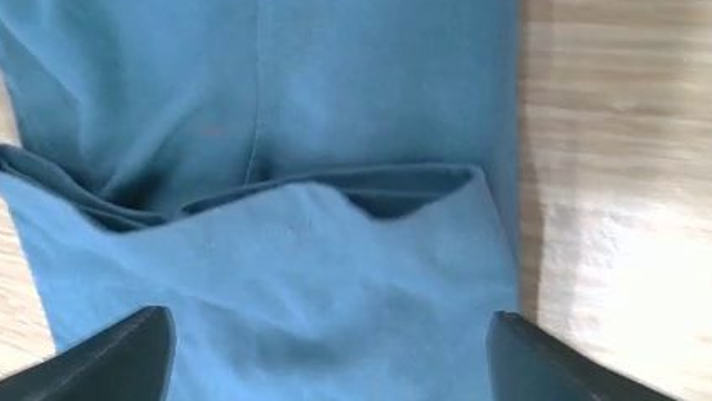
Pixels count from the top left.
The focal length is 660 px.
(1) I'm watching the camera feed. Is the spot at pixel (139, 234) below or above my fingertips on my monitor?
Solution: Above
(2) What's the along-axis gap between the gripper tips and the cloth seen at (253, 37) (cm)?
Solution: 10.5
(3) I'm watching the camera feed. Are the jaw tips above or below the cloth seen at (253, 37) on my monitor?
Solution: Below
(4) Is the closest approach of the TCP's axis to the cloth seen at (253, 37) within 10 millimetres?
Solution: No
